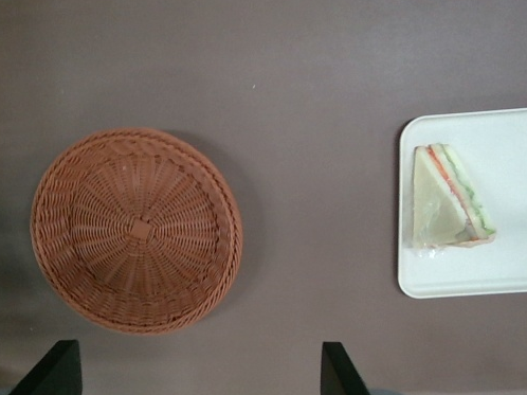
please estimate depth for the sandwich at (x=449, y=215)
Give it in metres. Roughly 0.522 m from the viewpoint.
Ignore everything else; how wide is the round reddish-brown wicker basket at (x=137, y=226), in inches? About 11.5 in.
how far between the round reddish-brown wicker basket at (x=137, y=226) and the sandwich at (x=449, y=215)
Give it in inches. My estimate is 16.7 in.
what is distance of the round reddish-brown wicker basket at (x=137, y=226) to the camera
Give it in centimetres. About 60.0 cm.
